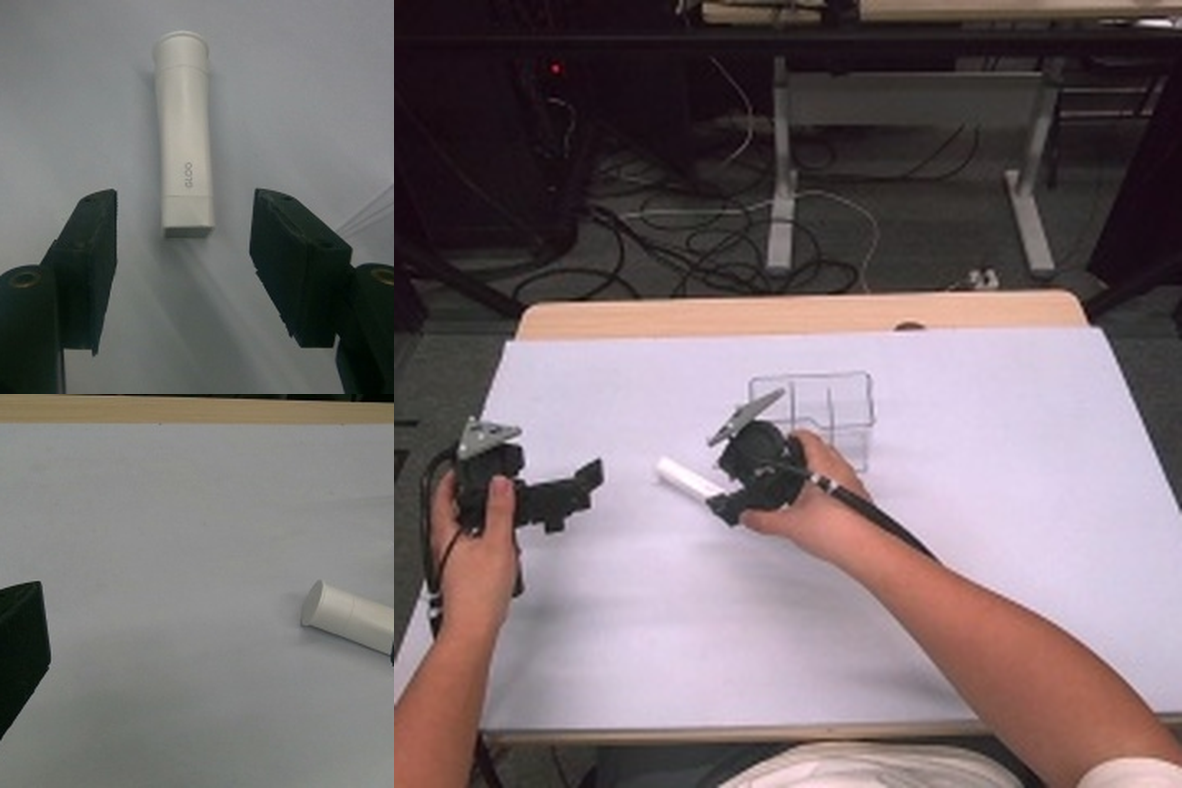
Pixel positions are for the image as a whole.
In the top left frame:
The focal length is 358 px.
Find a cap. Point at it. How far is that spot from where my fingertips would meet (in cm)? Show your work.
Where the fingertips would meet: at (181, 217), depth ≈ 11.2 cm
Cap: at (188, 212), depth ≈ 12.8 cm
Ahead = object depth − fingertip depth = 12.8 − 11.2 = 1.6 cm
Right of the fingertips ≈ 0.3 cm
Down from the fingertips ≈ -0.1 cm
Distance = √(ahead² + right² + down²) = √(1.6² + 0.3² + (-0.1)²) = 1.6 cm
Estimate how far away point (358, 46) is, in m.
0.18
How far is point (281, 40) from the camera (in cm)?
18.5
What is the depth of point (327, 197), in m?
0.15
